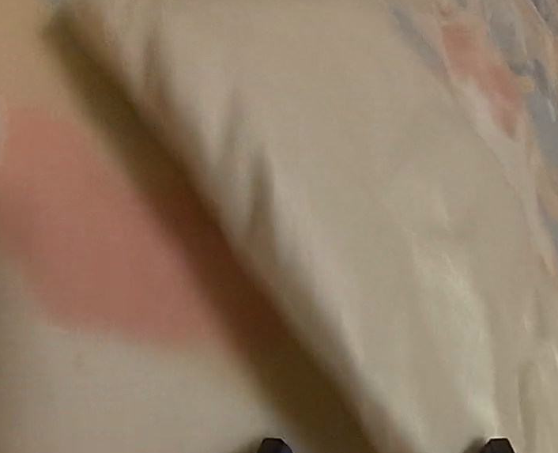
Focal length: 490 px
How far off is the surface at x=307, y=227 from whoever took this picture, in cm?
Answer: About 11.4 cm.
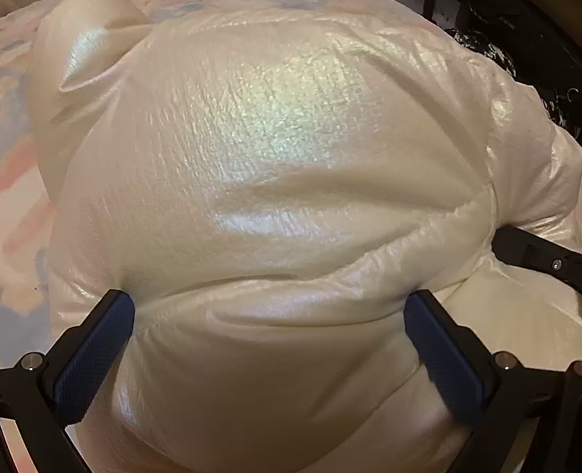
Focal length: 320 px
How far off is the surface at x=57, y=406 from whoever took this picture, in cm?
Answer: About 5.6 cm.
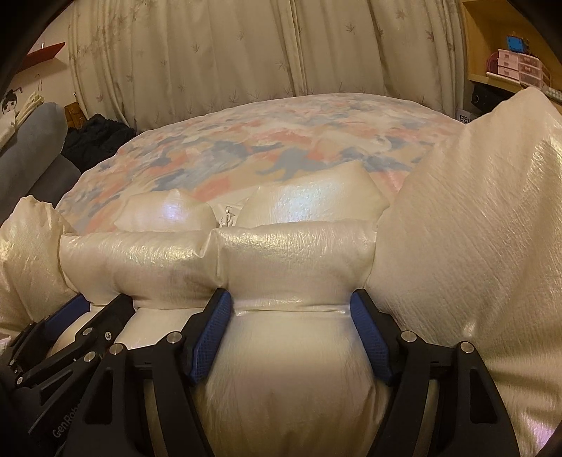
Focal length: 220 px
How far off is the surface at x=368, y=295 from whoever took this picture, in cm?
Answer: About 9.5 cm.
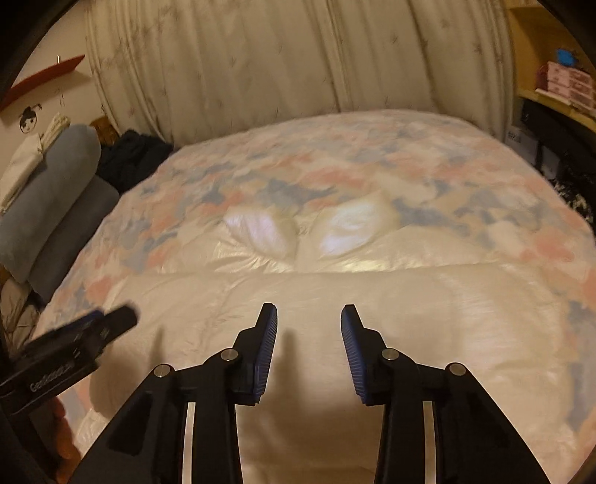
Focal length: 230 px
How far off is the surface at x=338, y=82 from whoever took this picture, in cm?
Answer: About 104.6 cm.
